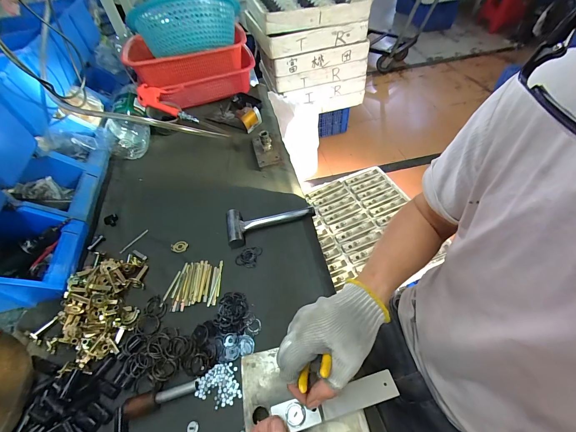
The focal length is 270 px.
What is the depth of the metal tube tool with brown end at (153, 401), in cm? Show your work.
Opposite edges: (122, 411), (196, 385)
True size ≈ 10.7 cm
Apparent size = √((196 - 122)² + (411 - 385)²) = 78 px
Depth = focal length · true size / apparent size = 270 · 10.7 / 78 = 37.0 cm
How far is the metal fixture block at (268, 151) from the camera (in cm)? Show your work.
Opposite edges: (261, 130), (271, 165)
True size ≈ 9.2 cm
Apparent size = √((271 - 261)² + (165 - 130)²) = 36 px
Depth = focal length · true size / apparent size = 270 · 9.2 / 36 = 69.0 cm
